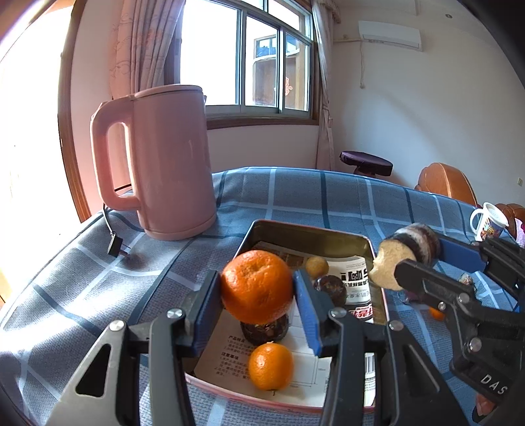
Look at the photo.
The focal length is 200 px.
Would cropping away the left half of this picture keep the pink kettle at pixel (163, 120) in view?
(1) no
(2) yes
(1) no
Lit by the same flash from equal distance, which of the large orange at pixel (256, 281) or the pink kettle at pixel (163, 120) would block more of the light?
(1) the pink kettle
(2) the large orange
(1) the pink kettle
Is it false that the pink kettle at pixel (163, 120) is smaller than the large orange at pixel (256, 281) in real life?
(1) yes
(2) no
(1) yes
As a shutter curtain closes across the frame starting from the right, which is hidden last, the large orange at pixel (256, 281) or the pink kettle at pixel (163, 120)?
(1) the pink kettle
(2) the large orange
(1) the pink kettle
